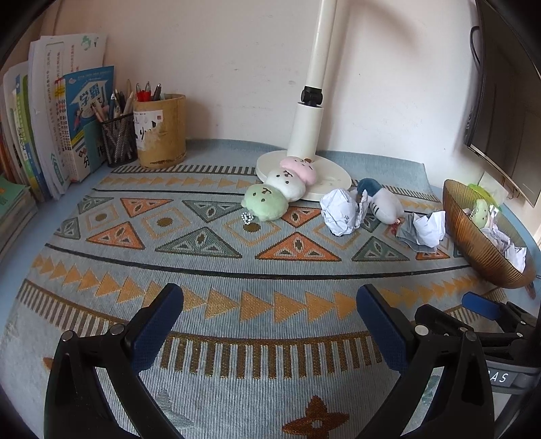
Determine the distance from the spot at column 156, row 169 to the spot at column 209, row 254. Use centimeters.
22.0cm.

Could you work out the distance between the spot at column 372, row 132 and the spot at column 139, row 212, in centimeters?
45.3cm.

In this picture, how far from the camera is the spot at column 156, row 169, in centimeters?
31.1cm.

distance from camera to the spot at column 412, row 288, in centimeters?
17.9cm.

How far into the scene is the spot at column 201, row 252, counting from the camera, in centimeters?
19.1cm.

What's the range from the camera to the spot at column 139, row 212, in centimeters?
22.3cm.

